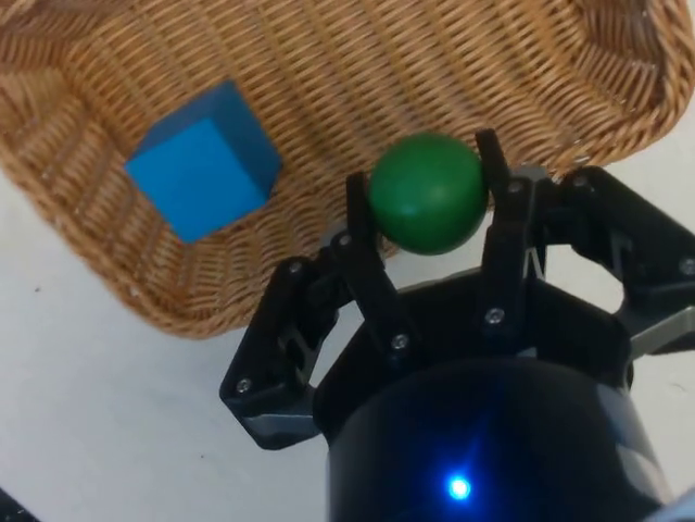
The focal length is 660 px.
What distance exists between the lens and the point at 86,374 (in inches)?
18.87

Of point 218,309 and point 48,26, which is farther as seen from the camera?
point 218,309

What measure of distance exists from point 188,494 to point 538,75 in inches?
16.82

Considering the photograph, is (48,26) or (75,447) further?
(75,447)

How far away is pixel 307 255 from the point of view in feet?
1.154

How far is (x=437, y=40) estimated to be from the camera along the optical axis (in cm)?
32.9

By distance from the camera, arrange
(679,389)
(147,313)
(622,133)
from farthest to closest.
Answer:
1. (679,389)
2. (147,313)
3. (622,133)

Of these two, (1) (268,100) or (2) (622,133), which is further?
(1) (268,100)

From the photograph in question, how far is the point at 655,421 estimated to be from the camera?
0.496 metres

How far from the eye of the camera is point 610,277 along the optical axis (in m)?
0.423

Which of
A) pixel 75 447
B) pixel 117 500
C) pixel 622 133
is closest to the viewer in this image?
pixel 622 133

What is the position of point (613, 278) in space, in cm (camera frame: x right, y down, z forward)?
(16.8, 0.4, 42.3)

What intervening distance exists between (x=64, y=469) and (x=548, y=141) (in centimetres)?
45.3

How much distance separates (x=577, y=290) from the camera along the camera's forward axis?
429 millimetres

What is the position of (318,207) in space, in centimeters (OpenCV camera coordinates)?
(-1.7, -3.7, 37.0)

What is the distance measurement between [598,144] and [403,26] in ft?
0.360

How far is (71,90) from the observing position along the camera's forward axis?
0.345 meters

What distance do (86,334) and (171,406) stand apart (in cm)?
8.4

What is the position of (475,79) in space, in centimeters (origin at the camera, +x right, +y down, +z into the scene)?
(6.4, -9.8, 33.9)

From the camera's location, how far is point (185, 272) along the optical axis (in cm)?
37.7

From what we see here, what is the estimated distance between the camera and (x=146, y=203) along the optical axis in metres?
0.371

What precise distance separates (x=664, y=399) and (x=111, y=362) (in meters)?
0.398

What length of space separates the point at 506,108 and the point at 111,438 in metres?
0.385
